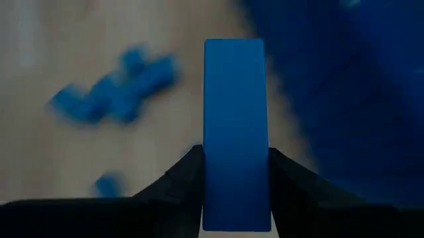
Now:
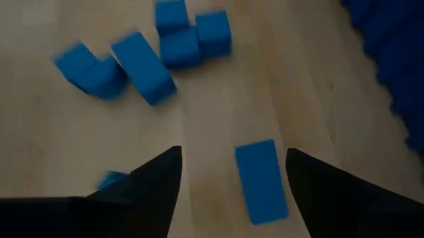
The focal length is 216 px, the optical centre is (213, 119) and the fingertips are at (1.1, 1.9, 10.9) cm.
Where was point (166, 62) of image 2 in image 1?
[135, 93]
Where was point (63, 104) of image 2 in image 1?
[58, 130]
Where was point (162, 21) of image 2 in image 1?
[129, 65]
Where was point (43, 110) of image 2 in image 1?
[42, 136]
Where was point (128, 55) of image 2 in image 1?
[110, 91]
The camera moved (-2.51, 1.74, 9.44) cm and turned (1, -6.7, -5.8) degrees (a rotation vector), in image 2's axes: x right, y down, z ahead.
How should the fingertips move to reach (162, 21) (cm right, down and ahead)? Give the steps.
Match in image 1: (129, 65)
Lens distortion: small
Without the rotation = (129, 65) rotated by (-1, 6.7, 5.8) degrees = (163, 64)
Disparity in y = 64 − 21 = 43 px
Pixels from centre = 64 − 119 = -55 px
Depth = (focal length × move down − pixels from centre × move ahead) / disparity = (216 × 1.74 − (-55) × 9.44) / 43 = (375.84 − (-519.2)) / 43 = 895.04 / 43 = 20.8 cm
Right of the camera ≈ -5.0 cm
Down from the camera ≈ -9.6 cm
From the fingertips = (right, down, depth) − fingertips = (-5.0, -9.6, 20.8) − (1.1, 1.9, 10.9) = (-6.1, -11.5, 9.9) cm
Between the fingers? no
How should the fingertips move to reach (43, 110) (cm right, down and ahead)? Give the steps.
Match in image 1: (42, 136)
Lens distortion: small
Without the rotation = (42, 136) rotated by (-1, 6.7, 5.8) degrees = (79, 123)
Disparity in x = 79 − 43 = 36 px
Pixels from centre = 79 − 213 = -134 px
Depth = (focal length × move right − pixels from centre × move ahead) / disparity = (216 × (-2.51) − (-134) × 9.44) / 36 = (-542.16 − (-1264.96)) / 36 = 722.8 / 36 = 20.1 cm
Right of the camera ≈ -16.1 cm
Down from the camera ≈ -0.9 cm
From the fingertips = (right, down, depth) − fingertips = (-16.1, -0.9, 20.1) − (1.1, 1.9, 10.9) = (-17.2, -2.8, 9.2) cm
Between the fingers? no
